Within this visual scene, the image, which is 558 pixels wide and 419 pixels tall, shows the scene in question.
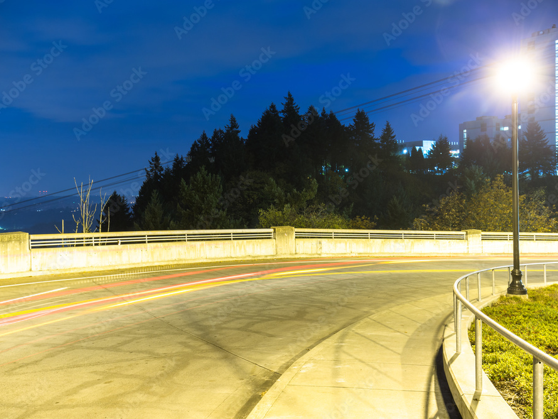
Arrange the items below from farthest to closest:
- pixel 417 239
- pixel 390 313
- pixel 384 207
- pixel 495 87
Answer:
pixel 384 207, pixel 417 239, pixel 495 87, pixel 390 313

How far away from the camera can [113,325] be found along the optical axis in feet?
30.9

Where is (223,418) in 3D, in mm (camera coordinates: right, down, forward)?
(-637, 2373, 5107)

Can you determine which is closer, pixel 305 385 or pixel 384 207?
pixel 305 385

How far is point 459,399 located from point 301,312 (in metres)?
6.15

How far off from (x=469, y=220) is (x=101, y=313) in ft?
163

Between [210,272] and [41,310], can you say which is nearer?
[41,310]

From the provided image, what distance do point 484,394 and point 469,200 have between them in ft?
207

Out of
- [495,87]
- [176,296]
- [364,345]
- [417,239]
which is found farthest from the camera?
[417,239]

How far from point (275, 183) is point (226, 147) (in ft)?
60.6

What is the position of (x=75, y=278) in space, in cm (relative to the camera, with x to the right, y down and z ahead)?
(-763, 259, 1677)

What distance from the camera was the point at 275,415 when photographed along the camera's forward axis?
486cm

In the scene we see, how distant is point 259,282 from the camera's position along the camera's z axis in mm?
15963

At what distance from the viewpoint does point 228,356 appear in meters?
7.41

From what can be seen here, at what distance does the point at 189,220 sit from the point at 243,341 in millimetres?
55972

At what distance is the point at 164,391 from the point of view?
5.84 m

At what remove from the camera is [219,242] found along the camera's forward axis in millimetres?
23254

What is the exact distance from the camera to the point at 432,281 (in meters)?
17.1

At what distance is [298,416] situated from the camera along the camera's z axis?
484 cm

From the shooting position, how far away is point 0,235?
1627 centimetres

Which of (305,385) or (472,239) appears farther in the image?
(472,239)

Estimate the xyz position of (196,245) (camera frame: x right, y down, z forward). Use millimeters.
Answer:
(-4110, 1789, 22400)

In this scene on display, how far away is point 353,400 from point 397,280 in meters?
12.4
